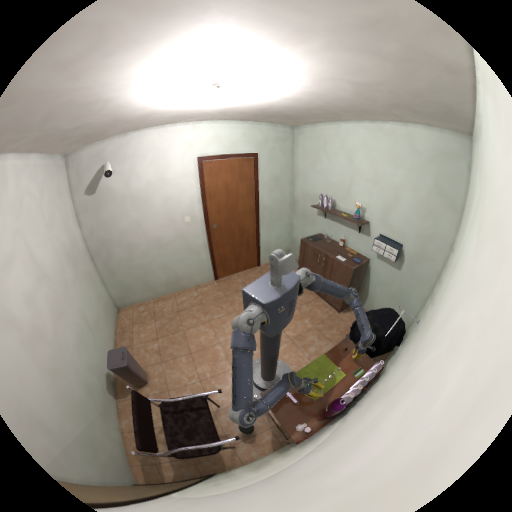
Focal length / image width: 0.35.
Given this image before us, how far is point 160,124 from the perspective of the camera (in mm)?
1651

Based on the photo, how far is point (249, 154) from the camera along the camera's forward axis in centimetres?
244.8

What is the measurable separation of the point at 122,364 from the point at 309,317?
234.9 centimetres

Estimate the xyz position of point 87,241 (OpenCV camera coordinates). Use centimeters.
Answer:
(-240.0, -20.7, 179.0)

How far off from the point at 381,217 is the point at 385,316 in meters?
1.198

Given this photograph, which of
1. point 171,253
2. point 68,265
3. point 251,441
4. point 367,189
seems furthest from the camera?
point 171,253

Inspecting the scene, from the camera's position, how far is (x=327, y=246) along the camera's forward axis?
8.109 feet

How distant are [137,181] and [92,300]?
5.567 ft

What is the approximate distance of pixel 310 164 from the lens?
102.37 inches

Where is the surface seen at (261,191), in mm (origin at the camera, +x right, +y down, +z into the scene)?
(91, -1067, 2876)

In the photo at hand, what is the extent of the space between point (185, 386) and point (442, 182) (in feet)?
11.213

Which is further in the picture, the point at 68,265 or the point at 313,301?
the point at 313,301

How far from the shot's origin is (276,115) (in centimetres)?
188.7

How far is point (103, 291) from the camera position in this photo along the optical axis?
82.10 inches

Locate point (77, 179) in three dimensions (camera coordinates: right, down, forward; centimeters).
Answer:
(-233.0, -99.9, 138.8)

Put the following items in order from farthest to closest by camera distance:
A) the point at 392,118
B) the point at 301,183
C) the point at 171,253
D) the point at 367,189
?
1. the point at 301,183
2. the point at 171,253
3. the point at 367,189
4. the point at 392,118

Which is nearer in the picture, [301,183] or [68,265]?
[68,265]

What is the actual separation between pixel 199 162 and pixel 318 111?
1.666 m

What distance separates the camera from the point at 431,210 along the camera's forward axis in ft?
3.988

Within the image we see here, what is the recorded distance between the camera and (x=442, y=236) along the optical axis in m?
1.160

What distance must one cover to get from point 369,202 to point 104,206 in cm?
346.9

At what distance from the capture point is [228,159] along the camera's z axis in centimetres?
235.5

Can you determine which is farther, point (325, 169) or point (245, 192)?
point (245, 192)
